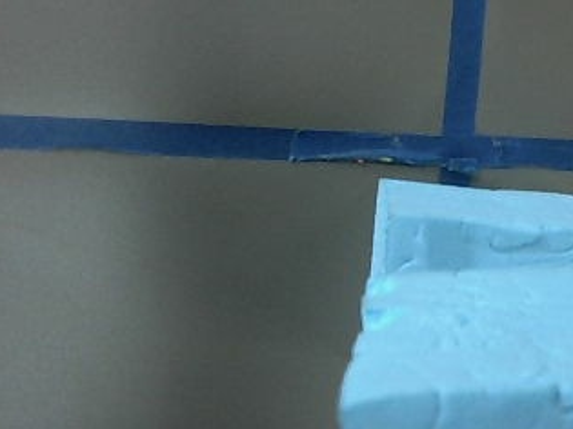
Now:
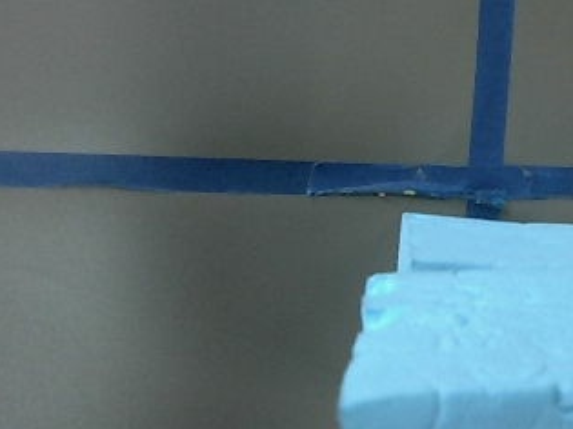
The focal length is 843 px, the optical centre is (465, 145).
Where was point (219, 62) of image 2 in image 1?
[207, 34]
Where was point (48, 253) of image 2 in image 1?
[41, 213]
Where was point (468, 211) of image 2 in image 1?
[441, 178]
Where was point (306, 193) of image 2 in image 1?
[289, 159]
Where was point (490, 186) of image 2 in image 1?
[462, 154]
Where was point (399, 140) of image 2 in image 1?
[377, 111]
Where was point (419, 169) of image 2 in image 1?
[395, 138]
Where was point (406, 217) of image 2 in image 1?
[383, 182]
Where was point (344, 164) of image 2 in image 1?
[325, 132]
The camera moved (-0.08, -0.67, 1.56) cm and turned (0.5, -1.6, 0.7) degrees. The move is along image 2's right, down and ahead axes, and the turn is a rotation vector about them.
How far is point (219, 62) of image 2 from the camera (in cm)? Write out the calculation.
In image 1: (207, 34)
Lens distortion: small
With the camera's turn undone = (207, 34) rotated by (-0.5, 1.6, -0.7) degrees = (232, 45)
Disparity in y = 45 − 62 = -17 px
Pixels from centre = 45 − 145 = -100 px
Depth = (focal length × move down − pixels from centre × move ahead) ÷ disparity = (843 × (-0.67) − (-100) × 1.56) ÷ (-17) = (-564.81 − (-156)) ÷ (-17) = -408.81 ÷ (-17) = 24.0 cm
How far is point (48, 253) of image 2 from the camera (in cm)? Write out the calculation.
In image 1: (41, 213)
Lens distortion: small
With the camera's turn undone = (41, 213) rotated by (-0.5, 1.6, -0.7) degrees = (71, 224)
Disparity in y = 224 − 253 = -29 px
Pixels from centre = 224 − 145 = 79 px
Depth = (focal length × move down − pixels from centre × move ahead) ÷ disparity = (843 × (-0.67) − 79 × 1.56) ÷ (-29) = (-564.81 − 123.24) ÷ (-29) = -688.05 ÷ (-29) = 23.7 cm
